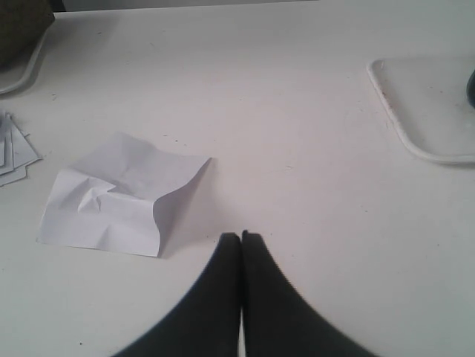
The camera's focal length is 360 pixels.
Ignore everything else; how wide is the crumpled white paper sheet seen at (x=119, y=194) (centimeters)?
about 11.0 centimeters
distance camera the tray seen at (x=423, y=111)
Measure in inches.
about 15.4 inches
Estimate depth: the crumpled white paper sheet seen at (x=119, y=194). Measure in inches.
about 11.5 inches
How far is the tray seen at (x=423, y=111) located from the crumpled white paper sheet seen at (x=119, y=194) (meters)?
about 0.319 meters
